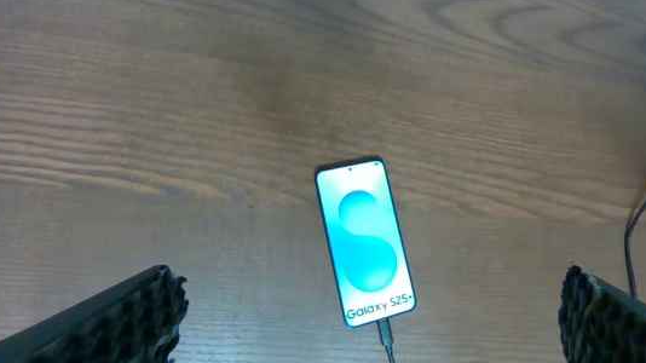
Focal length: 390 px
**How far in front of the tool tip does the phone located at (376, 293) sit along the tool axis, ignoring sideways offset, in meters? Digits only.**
0.22

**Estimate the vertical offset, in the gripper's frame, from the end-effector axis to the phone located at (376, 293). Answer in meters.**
0.22 down

